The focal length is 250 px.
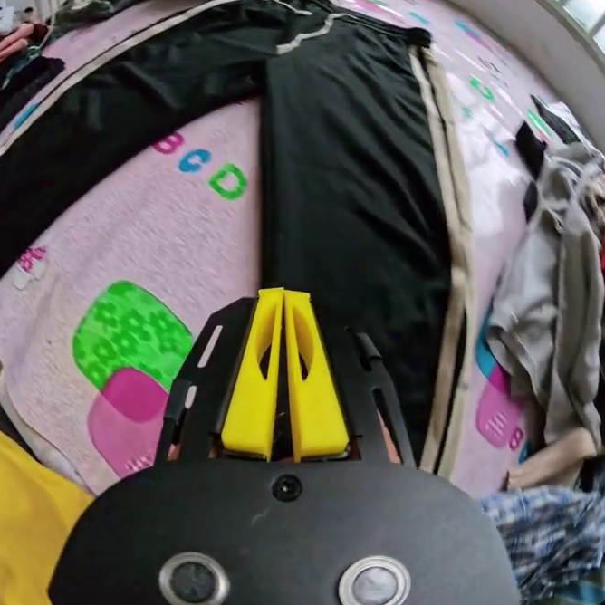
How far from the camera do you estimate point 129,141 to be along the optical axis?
0.255m

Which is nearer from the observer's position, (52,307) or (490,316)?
(52,307)

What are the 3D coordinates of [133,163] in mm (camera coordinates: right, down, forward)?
(-222, -184, 258)

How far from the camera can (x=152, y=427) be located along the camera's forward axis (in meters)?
0.222

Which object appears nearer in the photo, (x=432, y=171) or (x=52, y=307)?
(x=52, y=307)

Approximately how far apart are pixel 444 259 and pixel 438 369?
0.144m

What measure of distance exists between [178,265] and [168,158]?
0.503 feet

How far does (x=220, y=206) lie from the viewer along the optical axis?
26.9 centimetres

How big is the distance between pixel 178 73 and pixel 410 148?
39.3 centimetres

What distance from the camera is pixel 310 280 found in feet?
0.879

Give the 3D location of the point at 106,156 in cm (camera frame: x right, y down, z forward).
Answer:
(-26.7, -20.0, 24.6)

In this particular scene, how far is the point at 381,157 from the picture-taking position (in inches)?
12.34

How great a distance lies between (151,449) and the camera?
21.6 cm

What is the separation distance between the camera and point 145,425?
22.1cm

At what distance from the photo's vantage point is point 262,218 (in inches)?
10.80

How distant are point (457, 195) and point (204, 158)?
15.04 inches

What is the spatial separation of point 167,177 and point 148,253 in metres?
0.101

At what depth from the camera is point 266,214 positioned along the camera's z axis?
27.2 centimetres

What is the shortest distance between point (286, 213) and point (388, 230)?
12.9cm

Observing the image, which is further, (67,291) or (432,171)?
(432,171)

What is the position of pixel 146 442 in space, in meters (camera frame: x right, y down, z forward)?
(-0.164, 0.153, 0.217)
